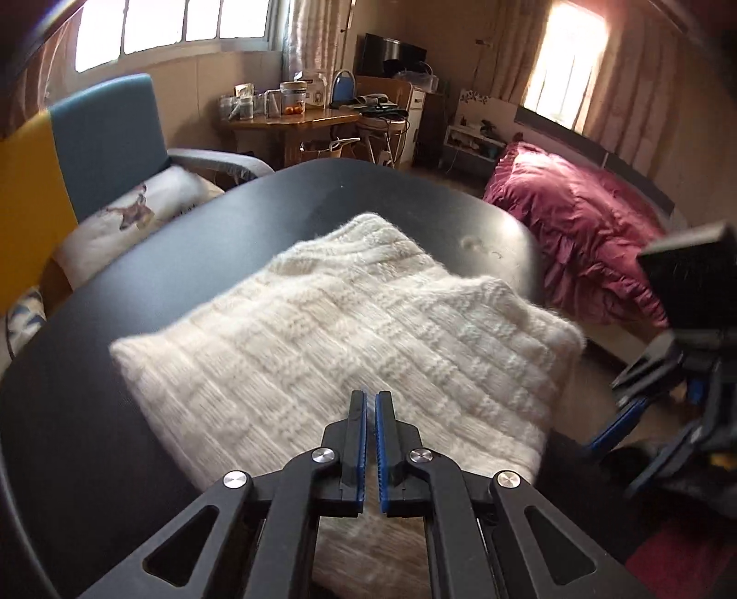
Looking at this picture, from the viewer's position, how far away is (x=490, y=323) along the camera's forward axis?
16.4cm

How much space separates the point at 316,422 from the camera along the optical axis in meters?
0.119

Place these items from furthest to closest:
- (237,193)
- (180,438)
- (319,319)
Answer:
(237,193) → (319,319) → (180,438)

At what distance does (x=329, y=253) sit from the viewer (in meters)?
0.204

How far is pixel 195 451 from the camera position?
4.20 inches

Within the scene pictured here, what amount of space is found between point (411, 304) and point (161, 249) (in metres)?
0.356

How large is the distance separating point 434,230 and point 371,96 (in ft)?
4.941

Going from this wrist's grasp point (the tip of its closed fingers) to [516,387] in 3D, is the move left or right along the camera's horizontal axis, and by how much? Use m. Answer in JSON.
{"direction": "right", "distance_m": 0.086}

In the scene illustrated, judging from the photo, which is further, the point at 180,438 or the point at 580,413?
the point at 580,413

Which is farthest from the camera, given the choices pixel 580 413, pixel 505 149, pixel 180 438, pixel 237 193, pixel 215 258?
pixel 505 149

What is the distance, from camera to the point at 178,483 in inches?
5.67

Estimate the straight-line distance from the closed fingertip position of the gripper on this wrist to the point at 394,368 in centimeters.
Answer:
2.1

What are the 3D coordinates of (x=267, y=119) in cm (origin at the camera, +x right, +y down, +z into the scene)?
(-40.4, -81.7, 86.8)

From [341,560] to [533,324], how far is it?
174 mm

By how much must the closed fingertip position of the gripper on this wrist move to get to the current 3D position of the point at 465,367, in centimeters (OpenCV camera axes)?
(5.4, -1.1, 1.8)

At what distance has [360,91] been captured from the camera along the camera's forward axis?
149.6 cm

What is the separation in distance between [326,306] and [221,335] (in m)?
0.064

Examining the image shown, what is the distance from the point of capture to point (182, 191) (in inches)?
22.50

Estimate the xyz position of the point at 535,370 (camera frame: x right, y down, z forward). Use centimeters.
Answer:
(10.2, 2.9, 15.1)

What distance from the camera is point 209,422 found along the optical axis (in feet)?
0.370

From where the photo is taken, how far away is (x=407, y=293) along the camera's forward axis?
0.580ft

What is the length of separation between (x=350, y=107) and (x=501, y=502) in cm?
172.2

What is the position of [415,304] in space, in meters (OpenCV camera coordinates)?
(0.028, -0.012, 0.170)

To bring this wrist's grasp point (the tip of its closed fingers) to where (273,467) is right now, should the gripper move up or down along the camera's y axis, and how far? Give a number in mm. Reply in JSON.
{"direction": "down", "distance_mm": 27}

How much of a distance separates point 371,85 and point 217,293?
2.023 m

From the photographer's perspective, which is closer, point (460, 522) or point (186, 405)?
point (460, 522)

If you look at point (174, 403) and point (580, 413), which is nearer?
point (174, 403)
